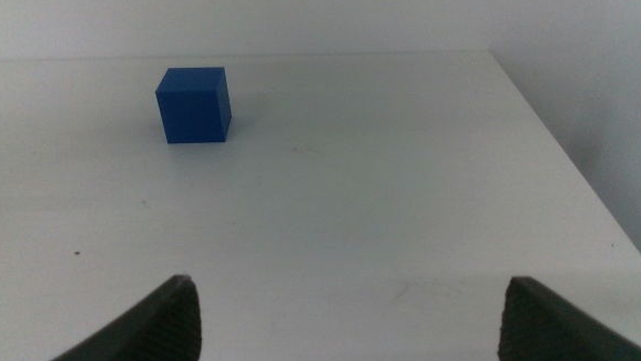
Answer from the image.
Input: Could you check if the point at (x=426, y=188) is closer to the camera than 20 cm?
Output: no
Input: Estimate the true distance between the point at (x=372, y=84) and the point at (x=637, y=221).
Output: 32 cm
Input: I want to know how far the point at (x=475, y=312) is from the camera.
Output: 30 cm
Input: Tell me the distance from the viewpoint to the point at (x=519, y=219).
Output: 36 cm
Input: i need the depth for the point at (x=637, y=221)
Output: 55 cm
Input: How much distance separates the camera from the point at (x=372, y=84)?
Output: 56 cm
